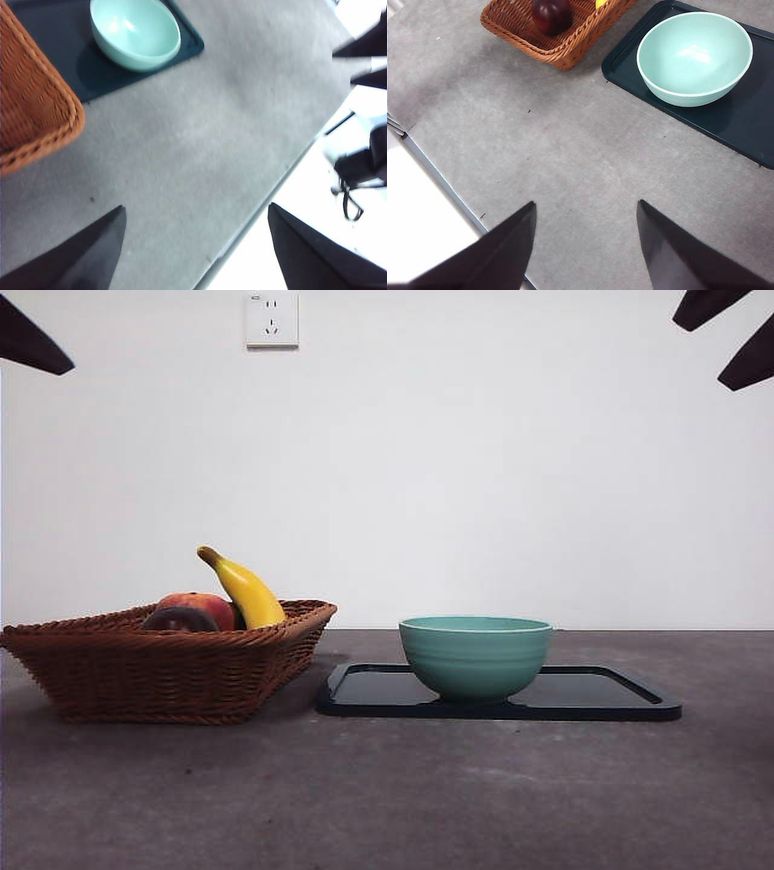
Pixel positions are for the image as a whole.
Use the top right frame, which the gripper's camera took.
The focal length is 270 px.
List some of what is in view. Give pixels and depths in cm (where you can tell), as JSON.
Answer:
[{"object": "brown wicker basket", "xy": [549, 45]}, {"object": "dark maroon plum", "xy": [550, 15], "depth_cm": 40.4}, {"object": "dark tray", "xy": [750, 120], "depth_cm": 31.1}, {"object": "teal bowl", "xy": [694, 57], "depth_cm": 36.0}]

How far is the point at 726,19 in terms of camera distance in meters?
0.313

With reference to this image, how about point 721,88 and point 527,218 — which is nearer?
point 527,218

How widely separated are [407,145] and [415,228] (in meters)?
0.145

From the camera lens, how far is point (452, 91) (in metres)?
0.466

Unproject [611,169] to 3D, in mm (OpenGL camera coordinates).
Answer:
(32, -31, -331)

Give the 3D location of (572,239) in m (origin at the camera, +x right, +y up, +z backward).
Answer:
(-0.015, -0.108, -0.308)

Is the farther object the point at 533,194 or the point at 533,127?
the point at 533,127

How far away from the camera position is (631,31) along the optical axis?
41.4 cm

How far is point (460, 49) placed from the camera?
1.671 ft

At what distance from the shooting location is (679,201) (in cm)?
29.6

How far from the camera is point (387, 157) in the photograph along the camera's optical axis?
1.440 ft

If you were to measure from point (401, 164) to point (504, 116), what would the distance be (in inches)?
7.07

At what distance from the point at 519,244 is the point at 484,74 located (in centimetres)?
42.3

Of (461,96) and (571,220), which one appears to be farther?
(461,96)

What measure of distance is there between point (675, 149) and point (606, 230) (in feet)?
0.404

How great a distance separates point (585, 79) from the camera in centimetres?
40.3

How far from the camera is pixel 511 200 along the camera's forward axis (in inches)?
13.72
